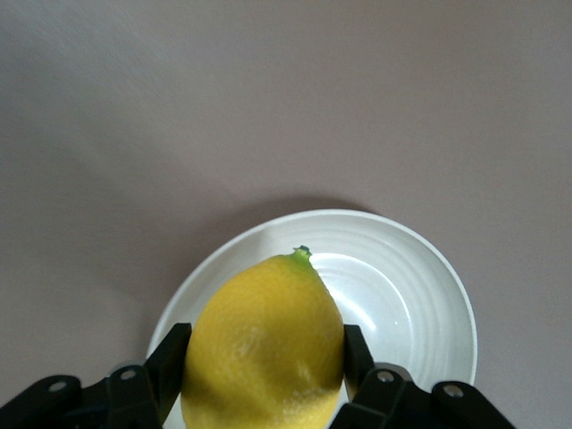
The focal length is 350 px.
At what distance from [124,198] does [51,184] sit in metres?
0.035

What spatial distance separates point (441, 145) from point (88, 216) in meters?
0.211

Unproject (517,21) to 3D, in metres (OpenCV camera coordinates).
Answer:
(0.149, -0.128, 0.223)

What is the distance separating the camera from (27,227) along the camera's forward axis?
17.4 cm

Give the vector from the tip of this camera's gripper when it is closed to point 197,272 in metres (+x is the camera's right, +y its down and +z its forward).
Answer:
(-0.036, -0.035, 0.012)

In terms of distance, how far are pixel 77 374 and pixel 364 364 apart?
0.159 metres

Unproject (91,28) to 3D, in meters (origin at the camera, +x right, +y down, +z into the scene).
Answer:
(-0.098, -0.095, 0.171)

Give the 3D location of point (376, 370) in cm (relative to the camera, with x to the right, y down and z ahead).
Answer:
(3.0, 5.1, 11.6)

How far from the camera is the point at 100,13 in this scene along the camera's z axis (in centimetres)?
17.1

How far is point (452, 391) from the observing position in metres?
0.103

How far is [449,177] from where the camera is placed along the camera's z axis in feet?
0.732

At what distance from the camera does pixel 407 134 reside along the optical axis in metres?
0.214

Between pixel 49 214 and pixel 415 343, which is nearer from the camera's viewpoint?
pixel 49 214

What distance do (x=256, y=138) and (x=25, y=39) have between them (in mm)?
120

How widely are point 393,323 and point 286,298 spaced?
0.358 feet

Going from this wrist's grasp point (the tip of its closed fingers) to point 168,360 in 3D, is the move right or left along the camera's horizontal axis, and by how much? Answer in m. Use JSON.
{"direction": "left", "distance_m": 0.033}

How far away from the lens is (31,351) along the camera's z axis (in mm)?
179

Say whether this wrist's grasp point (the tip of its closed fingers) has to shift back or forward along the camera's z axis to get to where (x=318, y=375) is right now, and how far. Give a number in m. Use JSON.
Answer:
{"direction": "back", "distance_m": 0.036}

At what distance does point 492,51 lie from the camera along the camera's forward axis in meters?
0.221

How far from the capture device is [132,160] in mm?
182

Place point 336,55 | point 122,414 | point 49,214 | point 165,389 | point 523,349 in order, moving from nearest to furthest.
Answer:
1. point 122,414
2. point 165,389
3. point 49,214
4. point 336,55
5. point 523,349

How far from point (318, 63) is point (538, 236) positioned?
7.67 inches

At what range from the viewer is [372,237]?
0.655 ft

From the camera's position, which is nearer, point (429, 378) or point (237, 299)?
point (237, 299)

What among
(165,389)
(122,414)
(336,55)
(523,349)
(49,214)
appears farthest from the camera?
(523,349)

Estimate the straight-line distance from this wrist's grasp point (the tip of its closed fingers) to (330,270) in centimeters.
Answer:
6.2

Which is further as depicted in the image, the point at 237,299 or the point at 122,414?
the point at 237,299
